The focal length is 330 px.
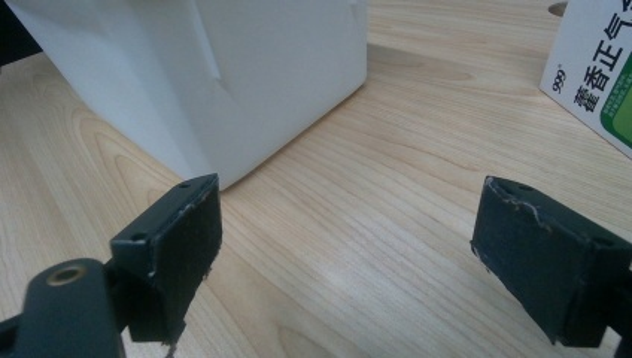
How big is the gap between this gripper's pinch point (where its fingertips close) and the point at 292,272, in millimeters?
54

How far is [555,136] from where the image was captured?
0.19 metres

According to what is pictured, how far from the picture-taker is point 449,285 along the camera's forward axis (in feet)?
0.44

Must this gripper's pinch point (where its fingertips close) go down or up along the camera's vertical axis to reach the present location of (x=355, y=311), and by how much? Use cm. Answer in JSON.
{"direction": "down", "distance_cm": 4.7}

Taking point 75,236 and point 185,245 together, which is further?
point 75,236

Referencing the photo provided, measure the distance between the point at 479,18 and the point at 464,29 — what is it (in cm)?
3.2

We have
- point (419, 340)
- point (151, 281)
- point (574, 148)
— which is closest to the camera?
point (151, 281)

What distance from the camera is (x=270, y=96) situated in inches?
7.19

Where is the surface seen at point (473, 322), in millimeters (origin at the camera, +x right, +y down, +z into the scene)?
(59, 54, 121)

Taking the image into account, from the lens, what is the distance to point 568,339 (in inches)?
2.65

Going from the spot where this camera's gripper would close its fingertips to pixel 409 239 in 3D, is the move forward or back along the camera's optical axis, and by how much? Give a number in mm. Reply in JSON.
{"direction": "forward", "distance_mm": 39}

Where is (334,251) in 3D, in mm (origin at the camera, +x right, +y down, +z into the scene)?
(9, 34, 153)

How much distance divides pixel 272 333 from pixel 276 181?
0.09 metres

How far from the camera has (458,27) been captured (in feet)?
1.04

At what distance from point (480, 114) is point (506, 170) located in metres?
0.06

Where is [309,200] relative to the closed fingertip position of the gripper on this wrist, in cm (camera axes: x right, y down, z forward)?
(-1.2, 0.6, 6.6)

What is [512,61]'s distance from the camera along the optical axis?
10.02 inches

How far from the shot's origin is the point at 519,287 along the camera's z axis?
0.08 meters

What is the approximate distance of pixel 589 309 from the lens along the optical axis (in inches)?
2.54

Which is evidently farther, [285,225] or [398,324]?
[285,225]

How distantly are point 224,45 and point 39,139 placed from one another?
230mm

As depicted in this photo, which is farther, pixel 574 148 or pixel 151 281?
pixel 574 148

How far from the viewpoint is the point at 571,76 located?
192mm

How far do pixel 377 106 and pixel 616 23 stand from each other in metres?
0.13

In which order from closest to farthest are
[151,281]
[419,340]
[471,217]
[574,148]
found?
[151,281] → [419,340] → [471,217] → [574,148]

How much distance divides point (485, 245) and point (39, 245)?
22.5 cm

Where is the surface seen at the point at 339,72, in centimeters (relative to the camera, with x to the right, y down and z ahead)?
(1.6, -7.2, 22.0)
